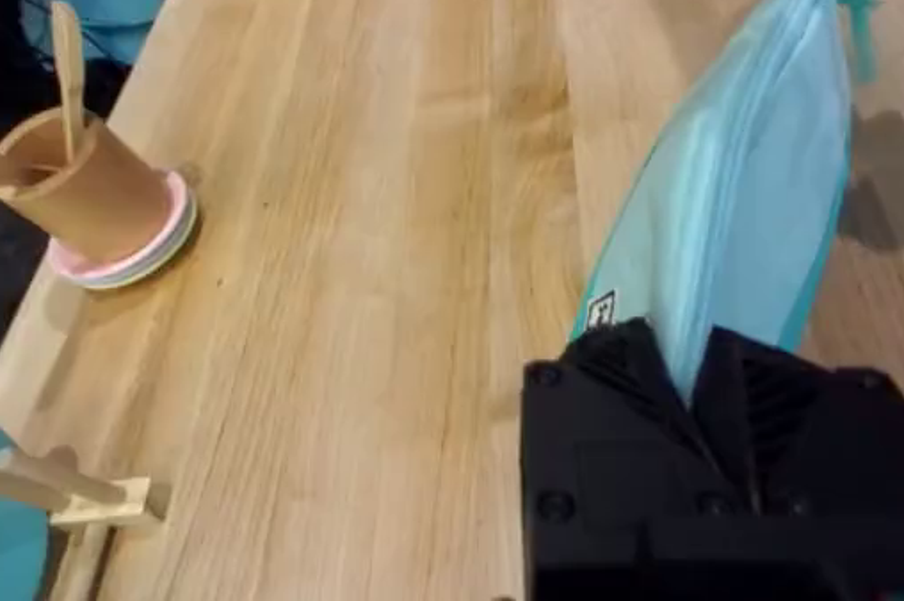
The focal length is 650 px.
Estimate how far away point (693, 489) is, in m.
0.106
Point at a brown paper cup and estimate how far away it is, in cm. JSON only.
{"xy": [98, 203], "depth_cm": 31.7}
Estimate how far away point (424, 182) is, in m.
0.356
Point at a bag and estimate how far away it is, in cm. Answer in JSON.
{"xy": [700, 281], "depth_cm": 15.9}
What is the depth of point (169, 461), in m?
0.290
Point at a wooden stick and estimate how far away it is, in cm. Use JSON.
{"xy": [11, 461], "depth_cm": 22.6}
